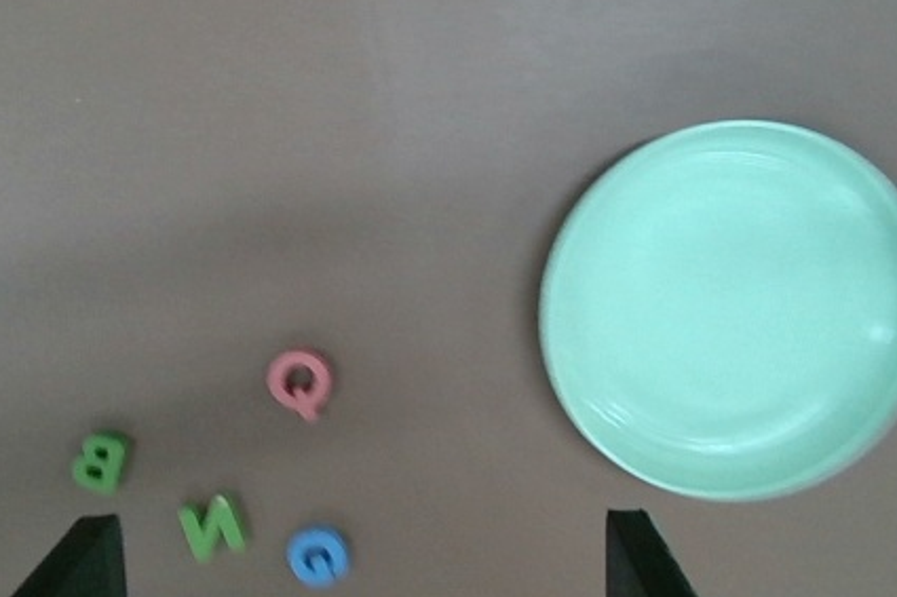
- You're trying to reach the mint green plate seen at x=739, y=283. Move left or right? Format: JSON
- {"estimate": "right"}
- Looking at the image, how far left or right of the fingertips is the small green letter seen at x=218, y=522? (in inches) Format: JSON Use signs: + is left.
- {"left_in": 3.9}
- Can you tell how far the mint green plate is from the camera? (in inches) Format: JSON
- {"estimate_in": 17.5}
- From where this photo was taken, how far away is the small green letter seen at x=218, y=522? (in inches) Format: JSON
- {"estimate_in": 18.1}
